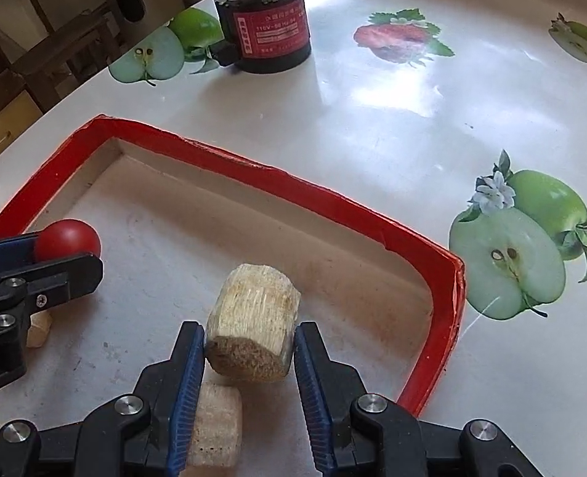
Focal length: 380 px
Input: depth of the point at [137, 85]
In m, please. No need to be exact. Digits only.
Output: 0.24
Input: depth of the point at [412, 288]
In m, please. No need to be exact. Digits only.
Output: 0.14
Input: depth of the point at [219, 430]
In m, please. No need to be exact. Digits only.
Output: 0.11
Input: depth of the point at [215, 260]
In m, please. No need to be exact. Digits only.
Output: 0.16
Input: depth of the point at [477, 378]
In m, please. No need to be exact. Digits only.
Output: 0.13
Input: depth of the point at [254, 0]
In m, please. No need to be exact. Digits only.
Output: 0.19
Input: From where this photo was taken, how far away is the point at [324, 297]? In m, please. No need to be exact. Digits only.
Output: 0.15
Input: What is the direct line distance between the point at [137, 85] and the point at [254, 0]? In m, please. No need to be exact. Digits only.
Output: 0.10
